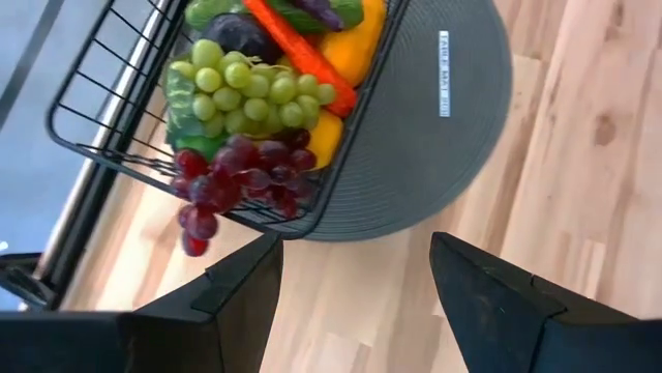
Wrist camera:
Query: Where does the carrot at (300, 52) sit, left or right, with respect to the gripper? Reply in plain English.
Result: With respect to the fingers, the carrot at (300, 52) is located on the left.
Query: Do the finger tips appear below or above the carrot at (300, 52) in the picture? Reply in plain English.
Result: The finger tips appear below the carrot at (300, 52) in the picture.
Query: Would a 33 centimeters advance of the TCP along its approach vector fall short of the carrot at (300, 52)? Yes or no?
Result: no
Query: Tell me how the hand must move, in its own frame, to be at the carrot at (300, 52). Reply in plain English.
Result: In the gripper's own frame, the offset from the fingertips to the carrot at (300, 52) is 4.0 centimeters to the left, 6.8 centimeters up and 21.8 centimeters forward.
